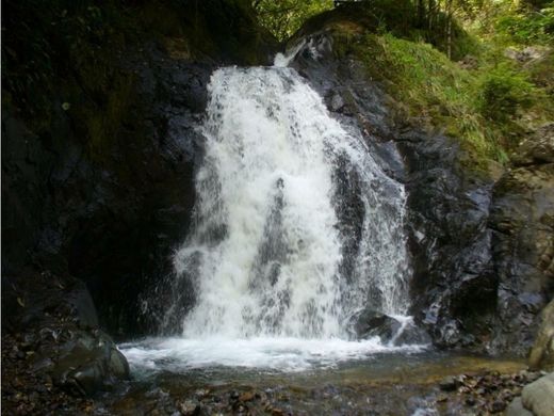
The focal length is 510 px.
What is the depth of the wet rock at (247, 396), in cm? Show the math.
Edges: (239, 397), (255, 394)
Real span ≈ 16.2 cm
Apparent span = √((255 - 239)² + (397 - 394)²) = 16 px
Depth = focal length × real span / apparent span = 510 × 16.2 / 16 = 516.4 cm
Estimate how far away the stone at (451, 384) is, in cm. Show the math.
Edges: (439, 387), (460, 381)
Real span ≈ 23.5 cm
Apparent span = √((460 - 439)² + (387 - 381)²) = 22 px
Depth = focal length × real span / apparent span = 510 × 23.5 / 22 = 544.8 cm
